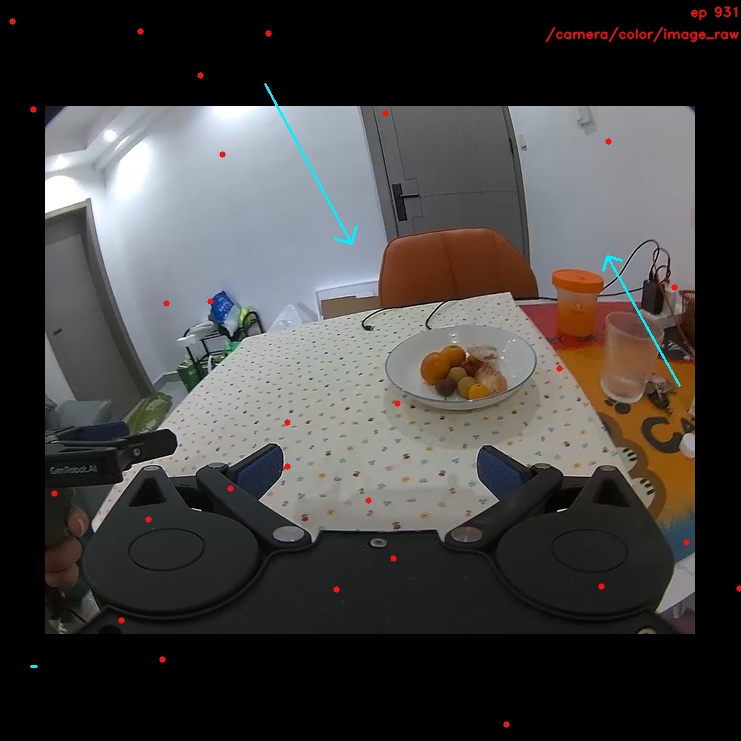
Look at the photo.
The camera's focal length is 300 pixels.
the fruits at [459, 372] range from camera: 0.39 metres
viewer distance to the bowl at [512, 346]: 0.42 metres
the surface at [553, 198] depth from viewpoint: 1.13 metres
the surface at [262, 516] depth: 0.06 metres
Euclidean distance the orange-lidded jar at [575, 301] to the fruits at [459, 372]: 0.27 metres
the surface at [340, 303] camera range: 1.90 metres
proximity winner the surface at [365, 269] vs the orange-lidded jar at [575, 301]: The orange-lidded jar at [575, 301]
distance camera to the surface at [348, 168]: 1.52 metres
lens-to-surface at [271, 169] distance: 1.53 metres
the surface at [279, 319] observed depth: 1.84 metres
